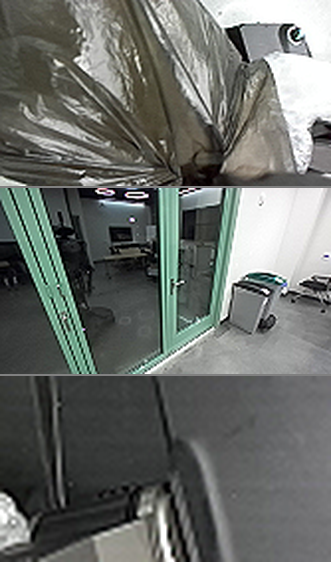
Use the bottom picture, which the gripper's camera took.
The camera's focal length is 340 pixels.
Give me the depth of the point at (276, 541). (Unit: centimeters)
36.5 centimeters

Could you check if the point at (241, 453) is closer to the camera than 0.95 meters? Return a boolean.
true

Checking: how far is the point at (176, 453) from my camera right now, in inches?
16.0 inches

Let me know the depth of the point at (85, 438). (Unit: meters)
0.513 meters

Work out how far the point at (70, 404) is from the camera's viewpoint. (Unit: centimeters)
53.0 centimeters

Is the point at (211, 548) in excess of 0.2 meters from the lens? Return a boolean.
true

